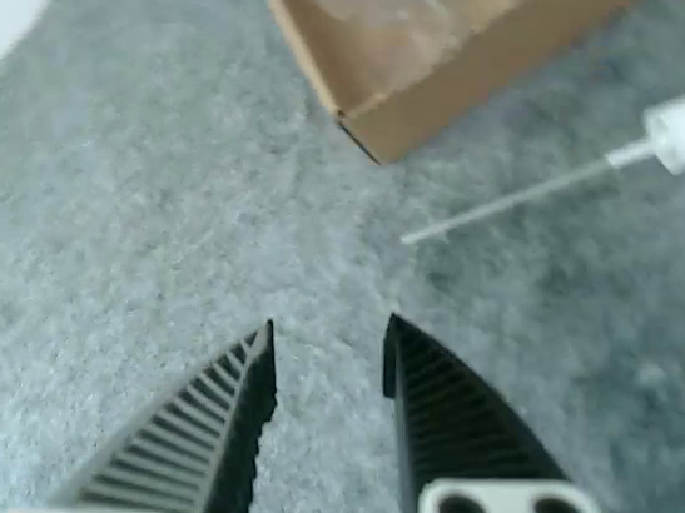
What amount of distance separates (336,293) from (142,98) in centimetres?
19.1

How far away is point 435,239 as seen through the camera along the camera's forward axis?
0.791ft

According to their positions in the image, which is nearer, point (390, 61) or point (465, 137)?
point (465, 137)

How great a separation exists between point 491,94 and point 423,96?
3.8 centimetres

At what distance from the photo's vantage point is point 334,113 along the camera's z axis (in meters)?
0.214

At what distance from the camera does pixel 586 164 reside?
0.222 m

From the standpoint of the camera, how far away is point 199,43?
33.8 cm

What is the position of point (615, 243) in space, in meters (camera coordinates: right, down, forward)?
(0.100, -0.005, 0.211)

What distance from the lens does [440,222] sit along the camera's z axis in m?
0.242

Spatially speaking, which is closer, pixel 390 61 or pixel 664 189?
pixel 664 189

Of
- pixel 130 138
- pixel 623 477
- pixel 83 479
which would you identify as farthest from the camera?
pixel 130 138

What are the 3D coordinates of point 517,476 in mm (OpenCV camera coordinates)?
(25, 32, 84)

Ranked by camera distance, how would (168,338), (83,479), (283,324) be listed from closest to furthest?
(83,479), (283,324), (168,338)

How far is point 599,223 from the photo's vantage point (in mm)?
215

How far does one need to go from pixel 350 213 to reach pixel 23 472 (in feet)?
0.769

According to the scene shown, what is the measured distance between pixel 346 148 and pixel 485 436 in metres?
0.199

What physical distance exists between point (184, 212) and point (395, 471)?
0.571 feet

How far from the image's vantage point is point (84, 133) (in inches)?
14.29

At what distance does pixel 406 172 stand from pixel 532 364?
0.098m

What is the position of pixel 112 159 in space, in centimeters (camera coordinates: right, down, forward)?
(-14.2, -6.0, 34.4)

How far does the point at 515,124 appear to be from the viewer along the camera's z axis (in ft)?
0.780

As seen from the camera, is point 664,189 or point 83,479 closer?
point 83,479

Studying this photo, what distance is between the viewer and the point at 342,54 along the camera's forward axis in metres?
0.285
